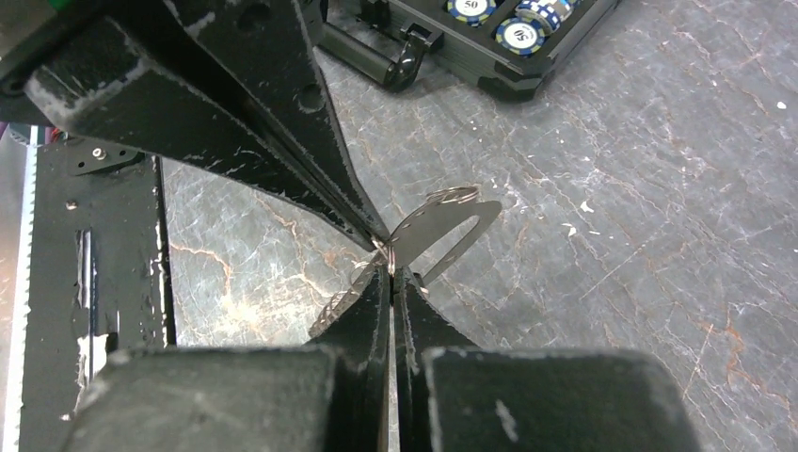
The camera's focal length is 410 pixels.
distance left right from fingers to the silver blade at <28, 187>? left 347 millimetres
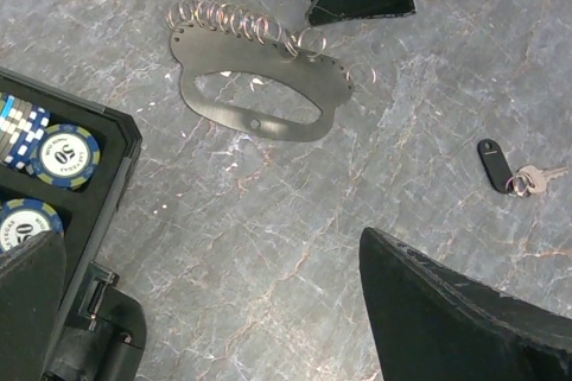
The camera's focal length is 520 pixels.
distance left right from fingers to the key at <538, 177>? right 275 millimetres
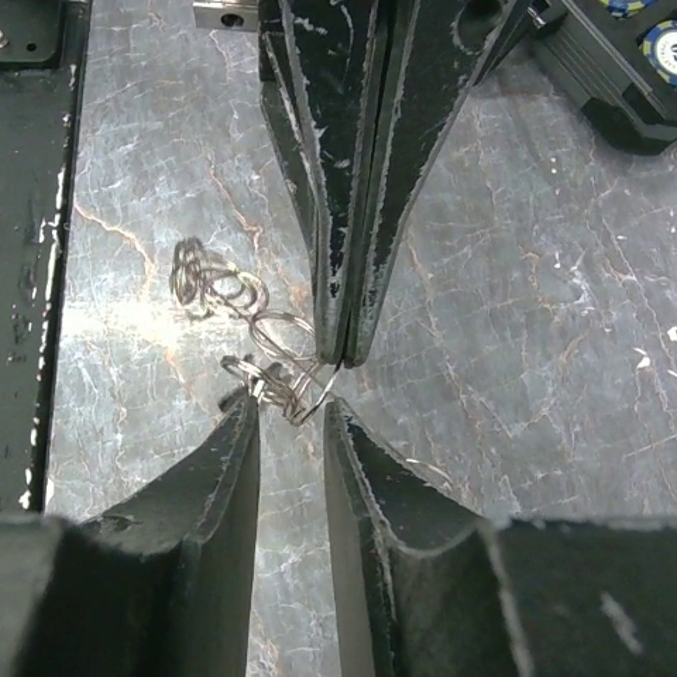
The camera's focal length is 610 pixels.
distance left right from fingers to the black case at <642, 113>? right 185 millimetres
